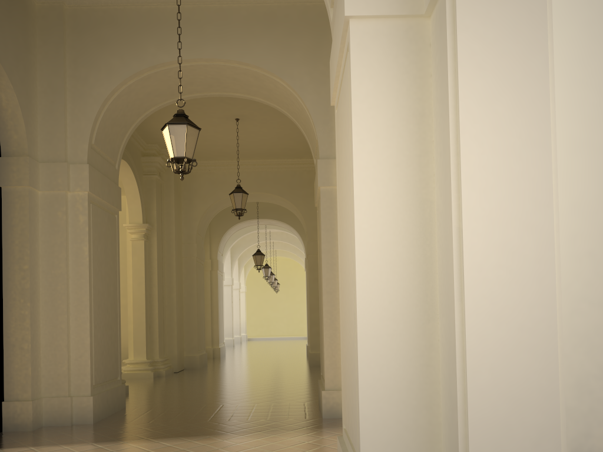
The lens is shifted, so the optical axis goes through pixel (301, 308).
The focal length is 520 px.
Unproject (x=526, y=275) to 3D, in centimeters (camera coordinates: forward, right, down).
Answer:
(308, 135, -20)

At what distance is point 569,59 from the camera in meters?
4.93

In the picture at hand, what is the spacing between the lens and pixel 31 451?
6275mm

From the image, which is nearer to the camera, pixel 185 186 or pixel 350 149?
pixel 350 149

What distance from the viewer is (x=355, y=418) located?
3.71 metres

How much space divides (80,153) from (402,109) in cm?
617

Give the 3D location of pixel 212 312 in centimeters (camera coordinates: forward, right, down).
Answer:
(2094, -360, 16)

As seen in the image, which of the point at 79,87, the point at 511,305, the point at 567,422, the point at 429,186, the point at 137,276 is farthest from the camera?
the point at 137,276

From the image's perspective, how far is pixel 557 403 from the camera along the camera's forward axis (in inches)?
121

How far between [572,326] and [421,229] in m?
2.35

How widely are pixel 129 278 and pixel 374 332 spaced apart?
12474mm

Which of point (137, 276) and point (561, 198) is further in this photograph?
point (137, 276)

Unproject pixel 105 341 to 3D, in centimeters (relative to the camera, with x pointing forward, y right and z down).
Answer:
(856, -326, 55)

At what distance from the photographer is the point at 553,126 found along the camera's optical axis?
314cm

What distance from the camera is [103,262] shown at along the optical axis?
28.1 ft

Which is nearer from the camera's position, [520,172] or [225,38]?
[520,172]

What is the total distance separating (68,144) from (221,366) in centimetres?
1026

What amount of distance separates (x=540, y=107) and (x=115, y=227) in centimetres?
772

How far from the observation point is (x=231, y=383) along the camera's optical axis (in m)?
12.5

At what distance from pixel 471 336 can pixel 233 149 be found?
13485 millimetres

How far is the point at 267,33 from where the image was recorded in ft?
26.4

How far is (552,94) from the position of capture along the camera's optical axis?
3143 mm

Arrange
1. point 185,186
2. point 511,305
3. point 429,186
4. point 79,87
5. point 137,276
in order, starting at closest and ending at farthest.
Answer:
point 511,305
point 429,186
point 79,87
point 137,276
point 185,186
